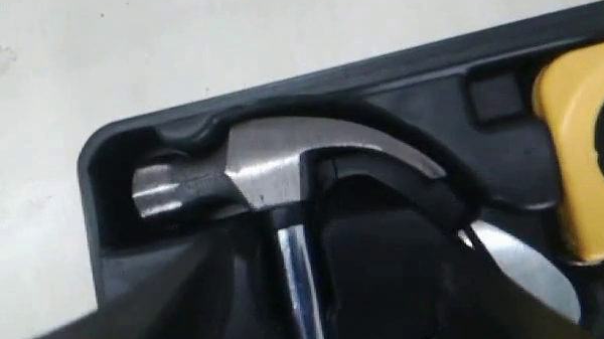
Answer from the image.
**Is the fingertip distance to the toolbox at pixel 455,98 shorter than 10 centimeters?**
Yes.

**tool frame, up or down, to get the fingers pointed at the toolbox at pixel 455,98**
Up.

